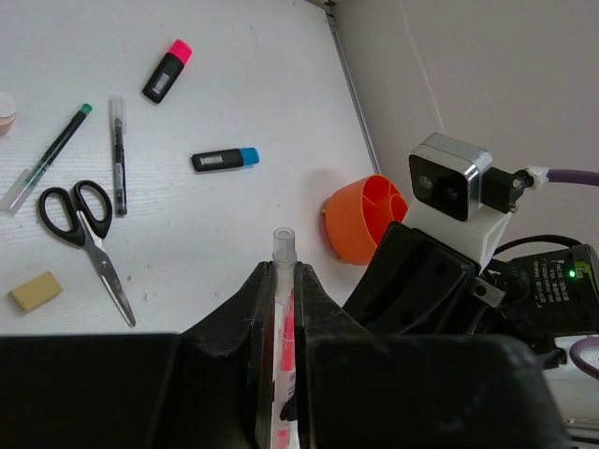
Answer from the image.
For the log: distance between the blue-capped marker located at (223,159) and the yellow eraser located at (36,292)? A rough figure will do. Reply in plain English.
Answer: Approximately 10 inches.
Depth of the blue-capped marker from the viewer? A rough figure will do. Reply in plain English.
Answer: Around 19 inches.
